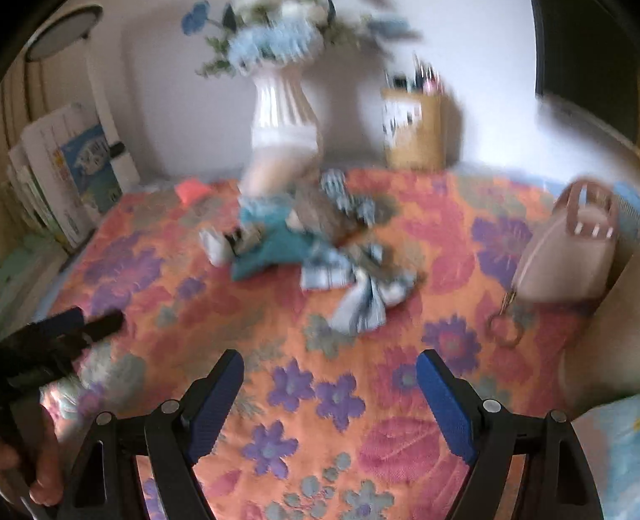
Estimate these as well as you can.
Give the depth of the tan pen holder at (413, 128) relative to the camera. I need it in mm. A rough figure will do. Tell me briefly.
Answer:
It's about 284 mm away.
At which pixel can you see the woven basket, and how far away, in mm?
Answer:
I'd need a view that shows the woven basket, and this one doesn't.
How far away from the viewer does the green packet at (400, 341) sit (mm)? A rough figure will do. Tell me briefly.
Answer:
I can't spot any green packet.
